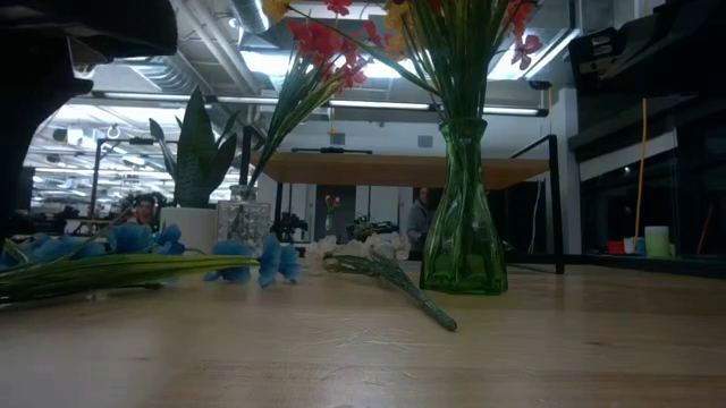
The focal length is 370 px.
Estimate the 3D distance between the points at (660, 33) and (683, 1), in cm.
4.4
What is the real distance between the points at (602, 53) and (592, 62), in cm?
1.2
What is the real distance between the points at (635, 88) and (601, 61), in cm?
10.0
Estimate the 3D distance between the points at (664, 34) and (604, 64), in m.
0.054
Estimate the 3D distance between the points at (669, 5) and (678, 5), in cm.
0.8
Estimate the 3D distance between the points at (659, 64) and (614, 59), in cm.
8.4
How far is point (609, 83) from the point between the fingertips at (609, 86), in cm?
0.3
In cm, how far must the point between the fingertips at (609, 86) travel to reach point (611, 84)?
0.4
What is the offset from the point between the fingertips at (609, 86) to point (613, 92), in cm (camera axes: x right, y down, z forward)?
0.1, 0.4, -0.2
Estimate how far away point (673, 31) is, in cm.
27.1
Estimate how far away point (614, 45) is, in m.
0.319
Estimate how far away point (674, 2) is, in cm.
27.7
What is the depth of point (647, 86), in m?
0.241
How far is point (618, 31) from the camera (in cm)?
31.0
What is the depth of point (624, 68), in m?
0.243
